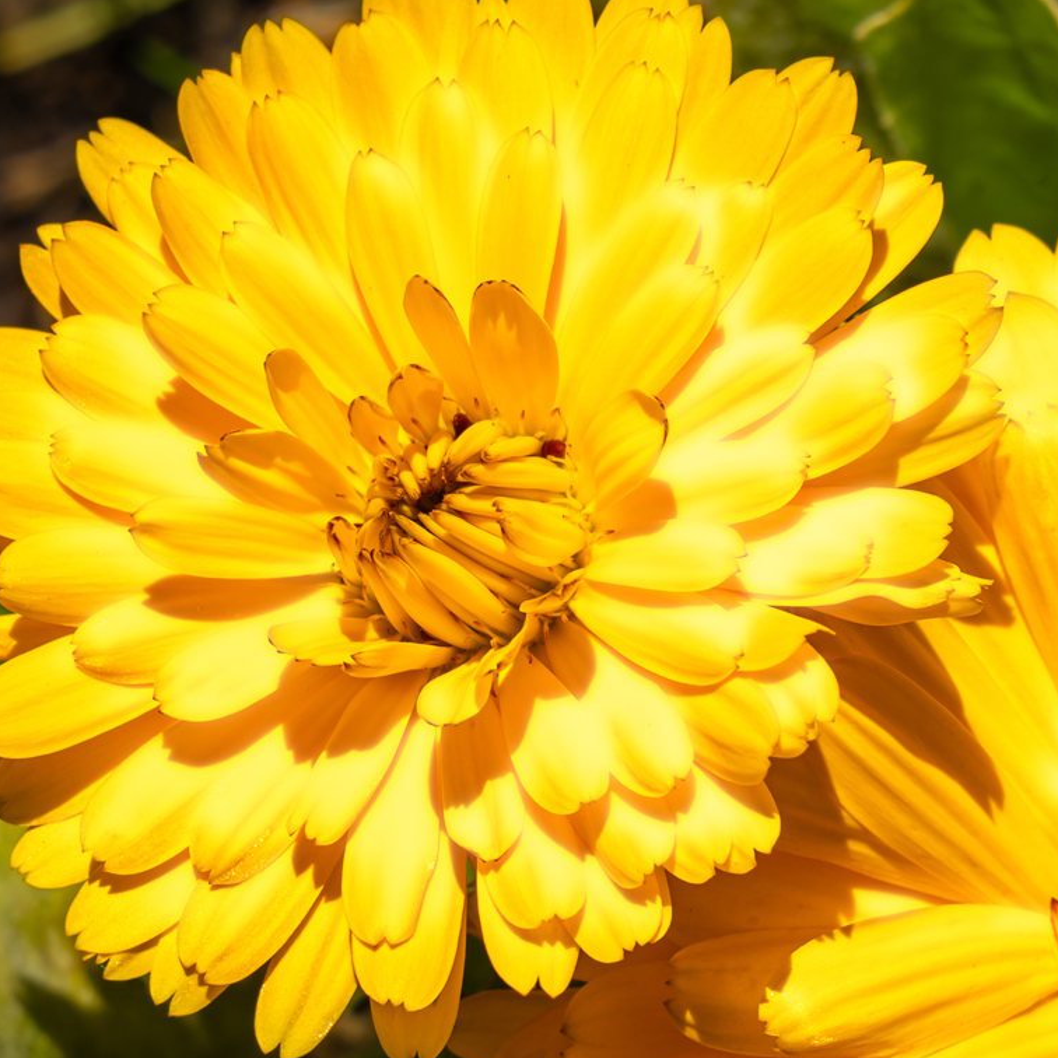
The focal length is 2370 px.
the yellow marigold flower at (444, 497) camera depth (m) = 0.122
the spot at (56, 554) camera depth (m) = 0.117
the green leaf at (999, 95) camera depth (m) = 0.164
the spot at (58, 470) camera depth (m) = 0.118
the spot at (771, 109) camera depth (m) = 0.120
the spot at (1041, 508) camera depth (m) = 0.121
